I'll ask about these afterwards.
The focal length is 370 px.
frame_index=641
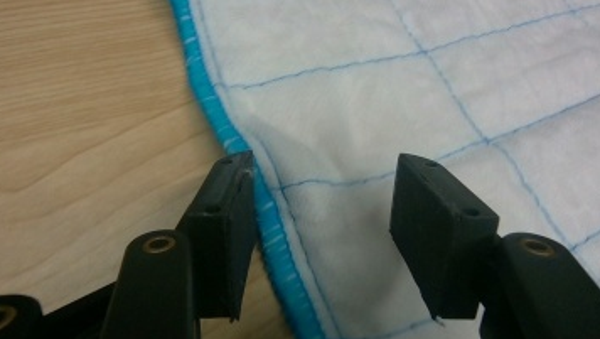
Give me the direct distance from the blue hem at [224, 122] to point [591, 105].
15.1 cm
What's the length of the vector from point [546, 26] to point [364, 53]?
9.8 cm
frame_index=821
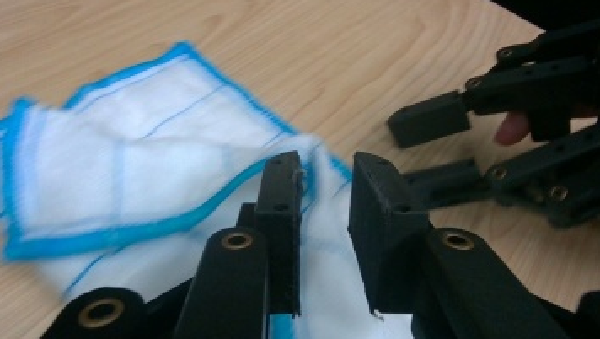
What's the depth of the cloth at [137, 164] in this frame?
17.2 cm
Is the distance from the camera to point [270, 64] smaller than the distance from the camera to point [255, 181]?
no
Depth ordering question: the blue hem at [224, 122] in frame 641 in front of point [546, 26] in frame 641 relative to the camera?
yes
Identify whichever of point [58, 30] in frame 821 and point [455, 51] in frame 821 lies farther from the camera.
point [455, 51] in frame 821
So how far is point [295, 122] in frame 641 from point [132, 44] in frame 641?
6.9 cm
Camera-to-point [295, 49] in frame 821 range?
25.2 cm
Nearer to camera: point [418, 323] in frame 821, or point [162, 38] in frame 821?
point [418, 323] in frame 821
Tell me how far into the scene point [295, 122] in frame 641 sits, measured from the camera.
12.9 cm
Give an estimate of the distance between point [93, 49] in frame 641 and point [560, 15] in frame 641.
21.2 cm
